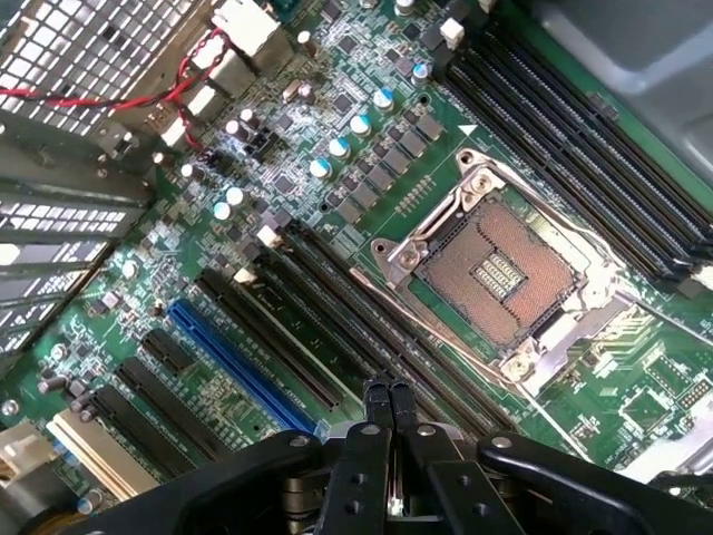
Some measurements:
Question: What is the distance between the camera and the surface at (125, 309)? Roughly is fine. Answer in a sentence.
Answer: Looking through the camera, the surface at (125, 309) is about 22 centimetres away.

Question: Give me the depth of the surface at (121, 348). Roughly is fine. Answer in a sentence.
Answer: Looking through the camera, the surface at (121, 348) is about 22 centimetres away.

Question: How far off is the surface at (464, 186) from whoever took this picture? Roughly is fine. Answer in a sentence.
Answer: The camera sees the surface at (464, 186) at a depth of 19 centimetres.

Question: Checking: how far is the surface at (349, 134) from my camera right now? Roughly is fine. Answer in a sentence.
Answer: From the viewpoint of this photo, the surface at (349, 134) is 20 centimetres away.

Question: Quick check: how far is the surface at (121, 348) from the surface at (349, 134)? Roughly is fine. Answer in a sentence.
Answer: The direct distance between the surface at (121, 348) and the surface at (349, 134) works out to 16 centimetres.

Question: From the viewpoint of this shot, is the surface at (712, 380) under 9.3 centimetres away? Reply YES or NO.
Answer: NO

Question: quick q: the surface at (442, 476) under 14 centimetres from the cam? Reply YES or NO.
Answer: YES

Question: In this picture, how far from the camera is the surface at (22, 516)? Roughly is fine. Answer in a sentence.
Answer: In this image, the depth of the surface at (22, 516) is roughly 21 centimetres.

